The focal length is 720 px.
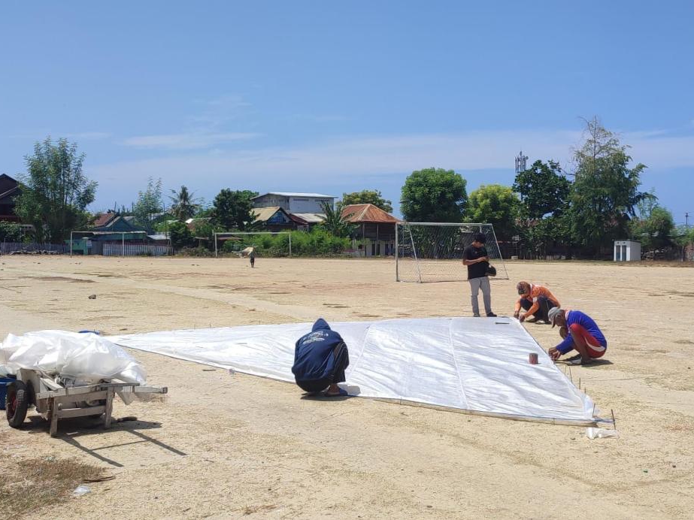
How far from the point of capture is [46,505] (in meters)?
4.74

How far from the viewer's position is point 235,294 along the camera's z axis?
22.2 metres

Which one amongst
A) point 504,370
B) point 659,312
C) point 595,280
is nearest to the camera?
point 504,370

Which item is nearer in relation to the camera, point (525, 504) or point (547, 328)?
point (525, 504)

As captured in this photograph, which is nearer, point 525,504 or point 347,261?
point 525,504

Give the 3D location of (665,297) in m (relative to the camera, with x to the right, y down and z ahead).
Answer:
(8.95, 1.07, 20.08)

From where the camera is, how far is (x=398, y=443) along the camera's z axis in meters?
6.14

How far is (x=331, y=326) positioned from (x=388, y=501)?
21.6 feet

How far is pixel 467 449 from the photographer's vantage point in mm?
5958

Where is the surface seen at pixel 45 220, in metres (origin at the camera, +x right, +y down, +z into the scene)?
(-32.34, -4.23, 77.81)

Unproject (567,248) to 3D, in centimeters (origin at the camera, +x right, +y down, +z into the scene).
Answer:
(2072, -109, 6744)

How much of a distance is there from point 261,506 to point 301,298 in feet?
52.0

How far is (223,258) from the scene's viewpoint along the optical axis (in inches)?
2480

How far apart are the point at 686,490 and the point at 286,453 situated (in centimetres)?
298

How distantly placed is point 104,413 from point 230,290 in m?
17.4

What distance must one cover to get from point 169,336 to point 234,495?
6950 mm

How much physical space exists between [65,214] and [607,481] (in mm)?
80861

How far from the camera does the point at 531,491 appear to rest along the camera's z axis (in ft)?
16.3

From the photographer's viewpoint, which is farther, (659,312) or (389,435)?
(659,312)

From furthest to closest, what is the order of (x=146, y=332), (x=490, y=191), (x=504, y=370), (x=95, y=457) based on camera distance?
(x=490, y=191), (x=146, y=332), (x=504, y=370), (x=95, y=457)

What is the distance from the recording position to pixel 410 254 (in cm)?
3802

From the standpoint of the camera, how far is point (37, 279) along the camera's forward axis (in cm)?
2801

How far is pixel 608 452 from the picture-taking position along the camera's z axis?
5.88 m
